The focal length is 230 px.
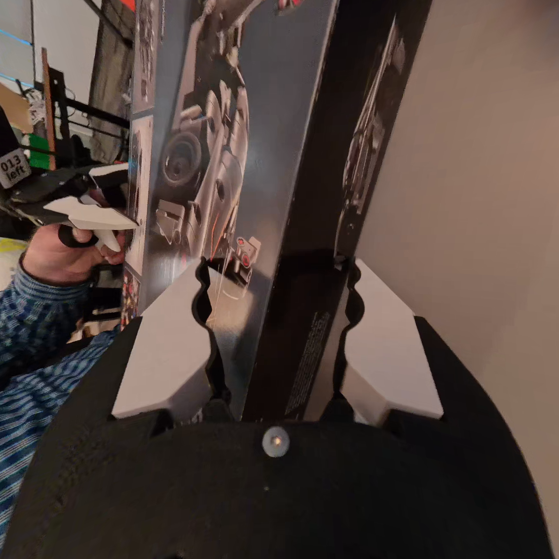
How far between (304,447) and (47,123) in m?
2.973

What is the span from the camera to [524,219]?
3.89 inches

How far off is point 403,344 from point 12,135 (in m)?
0.394

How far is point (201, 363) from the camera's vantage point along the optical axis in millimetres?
70

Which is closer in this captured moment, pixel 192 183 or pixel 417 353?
pixel 417 353

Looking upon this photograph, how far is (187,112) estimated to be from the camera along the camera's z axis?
0.161m

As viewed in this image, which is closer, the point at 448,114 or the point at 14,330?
the point at 448,114

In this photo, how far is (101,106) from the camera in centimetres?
380.1

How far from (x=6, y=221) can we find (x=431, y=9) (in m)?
1.738

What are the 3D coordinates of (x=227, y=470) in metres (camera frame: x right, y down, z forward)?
(-0.010, 0.037, 0.045)

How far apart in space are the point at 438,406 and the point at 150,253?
234 millimetres

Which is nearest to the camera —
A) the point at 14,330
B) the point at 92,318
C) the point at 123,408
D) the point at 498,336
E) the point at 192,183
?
the point at 123,408

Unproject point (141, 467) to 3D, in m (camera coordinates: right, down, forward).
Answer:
(-0.027, 0.036, 0.045)

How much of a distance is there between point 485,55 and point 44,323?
54.9 centimetres

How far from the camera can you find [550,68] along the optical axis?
93 millimetres

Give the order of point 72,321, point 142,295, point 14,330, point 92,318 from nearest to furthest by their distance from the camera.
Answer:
point 142,295 → point 14,330 → point 72,321 → point 92,318

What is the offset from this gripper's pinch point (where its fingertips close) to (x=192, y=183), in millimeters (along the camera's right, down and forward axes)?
(-59, -50, 6)

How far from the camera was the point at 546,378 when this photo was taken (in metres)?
0.096

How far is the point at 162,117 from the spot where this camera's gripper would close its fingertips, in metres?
0.158

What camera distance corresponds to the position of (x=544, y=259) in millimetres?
95

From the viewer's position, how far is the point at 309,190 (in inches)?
4.06

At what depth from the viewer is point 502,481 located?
47 mm

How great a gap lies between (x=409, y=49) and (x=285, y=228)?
11.2 cm

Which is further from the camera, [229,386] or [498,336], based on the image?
[229,386]

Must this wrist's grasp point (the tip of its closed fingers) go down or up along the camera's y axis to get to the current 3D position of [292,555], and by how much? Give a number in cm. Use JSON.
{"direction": "down", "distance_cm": 5.8}

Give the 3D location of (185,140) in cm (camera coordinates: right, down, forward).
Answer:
(-6.6, -9.7, 16.4)

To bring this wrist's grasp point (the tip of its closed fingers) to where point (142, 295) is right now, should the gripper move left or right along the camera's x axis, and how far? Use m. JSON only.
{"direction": "left", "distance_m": 0.140}
